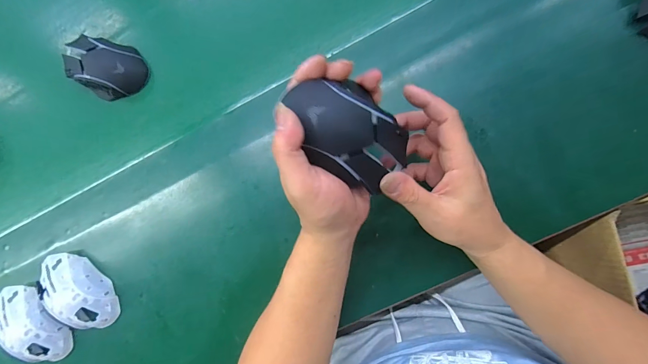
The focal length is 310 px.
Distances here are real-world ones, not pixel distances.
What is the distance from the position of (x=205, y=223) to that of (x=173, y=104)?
17.0cm

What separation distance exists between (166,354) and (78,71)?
380 mm

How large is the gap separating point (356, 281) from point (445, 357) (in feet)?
0.388

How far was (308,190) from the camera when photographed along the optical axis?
0.226 metres

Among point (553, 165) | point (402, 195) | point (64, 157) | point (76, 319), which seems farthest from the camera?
point (64, 157)

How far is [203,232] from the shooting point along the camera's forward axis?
390mm

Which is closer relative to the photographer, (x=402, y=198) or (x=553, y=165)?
(x=402, y=198)

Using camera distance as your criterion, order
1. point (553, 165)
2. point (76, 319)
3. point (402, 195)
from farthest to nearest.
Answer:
point (76, 319)
point (553, 165)
point (402, 195)

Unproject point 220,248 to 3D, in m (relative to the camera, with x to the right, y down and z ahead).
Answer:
(-0.130, 0.084, 0.385)

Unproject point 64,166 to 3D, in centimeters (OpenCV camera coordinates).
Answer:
(-36.4, -2.2, 43.1)

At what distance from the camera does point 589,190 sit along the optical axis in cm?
33.0

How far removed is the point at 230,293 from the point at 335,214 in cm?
22.2

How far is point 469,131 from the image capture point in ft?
1.162

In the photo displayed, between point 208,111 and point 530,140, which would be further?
point 208,111

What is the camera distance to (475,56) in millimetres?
361

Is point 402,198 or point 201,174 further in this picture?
point 201,174

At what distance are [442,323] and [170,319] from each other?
13.52 inches

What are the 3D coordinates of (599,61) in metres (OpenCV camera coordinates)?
(0.311, -0.136, 0.345)

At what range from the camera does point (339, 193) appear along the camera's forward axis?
241 mm

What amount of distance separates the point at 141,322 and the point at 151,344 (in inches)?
1.21

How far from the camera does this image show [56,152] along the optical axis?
433 millimetres

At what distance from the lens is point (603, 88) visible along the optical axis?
0.346 meters

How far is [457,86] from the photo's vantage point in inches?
14.13
